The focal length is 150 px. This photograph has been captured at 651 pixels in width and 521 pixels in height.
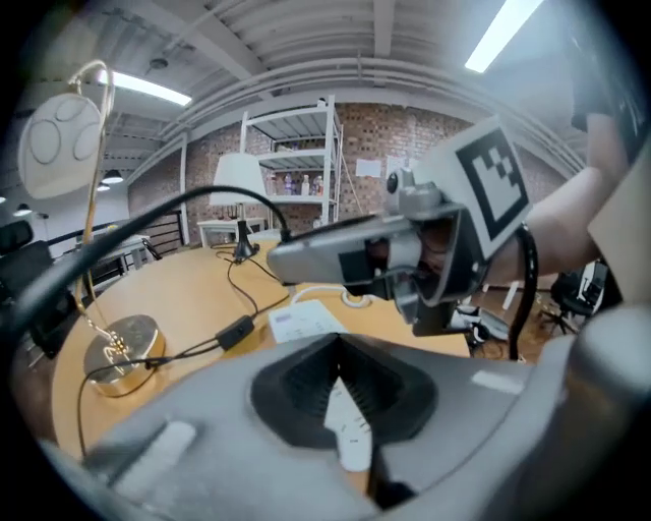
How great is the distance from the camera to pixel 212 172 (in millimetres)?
1829

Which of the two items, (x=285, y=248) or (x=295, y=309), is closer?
(x=285, y=248)

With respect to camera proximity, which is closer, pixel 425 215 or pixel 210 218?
pixel 425 215

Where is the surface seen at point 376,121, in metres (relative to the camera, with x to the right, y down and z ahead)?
(0.533, -1.543, 1.332)

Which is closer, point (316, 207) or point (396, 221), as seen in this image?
point (396, 221)

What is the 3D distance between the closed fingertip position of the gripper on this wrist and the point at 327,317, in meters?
0.10

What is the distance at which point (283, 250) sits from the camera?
11.2 cm

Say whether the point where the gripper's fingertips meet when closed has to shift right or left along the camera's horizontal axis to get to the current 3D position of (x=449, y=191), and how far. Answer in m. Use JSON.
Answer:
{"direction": "right", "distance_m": 0.084}

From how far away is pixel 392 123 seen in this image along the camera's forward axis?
4.290ft

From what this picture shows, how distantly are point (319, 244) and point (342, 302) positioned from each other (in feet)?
0.68

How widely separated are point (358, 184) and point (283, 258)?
1.75 metres

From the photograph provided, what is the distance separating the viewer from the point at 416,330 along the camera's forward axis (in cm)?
12.2

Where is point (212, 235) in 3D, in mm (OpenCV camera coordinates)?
(-1895, -368, 2091)

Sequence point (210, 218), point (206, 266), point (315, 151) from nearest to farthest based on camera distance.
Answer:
point (206, 266)
point (315, 151)
point (210, 218)

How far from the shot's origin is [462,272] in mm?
88

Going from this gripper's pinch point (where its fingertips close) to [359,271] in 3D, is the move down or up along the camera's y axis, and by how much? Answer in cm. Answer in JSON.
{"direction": "up", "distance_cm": 4.5}

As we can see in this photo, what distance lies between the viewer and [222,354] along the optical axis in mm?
152

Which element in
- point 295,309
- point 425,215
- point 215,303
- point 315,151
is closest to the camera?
point 425,215

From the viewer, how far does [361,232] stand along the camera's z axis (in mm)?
100

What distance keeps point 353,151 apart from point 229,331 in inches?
75.00

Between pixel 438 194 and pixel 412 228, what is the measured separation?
3.3 cm

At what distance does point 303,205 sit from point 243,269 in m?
1.54

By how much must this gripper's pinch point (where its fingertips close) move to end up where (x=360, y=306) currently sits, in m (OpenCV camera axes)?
(0.050, 0.037, 0.162)

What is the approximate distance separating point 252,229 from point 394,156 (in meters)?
1.87

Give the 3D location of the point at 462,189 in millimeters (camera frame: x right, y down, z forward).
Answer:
(100, -52, 87)

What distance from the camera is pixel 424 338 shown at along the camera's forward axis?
195mm

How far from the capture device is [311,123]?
1.19 m
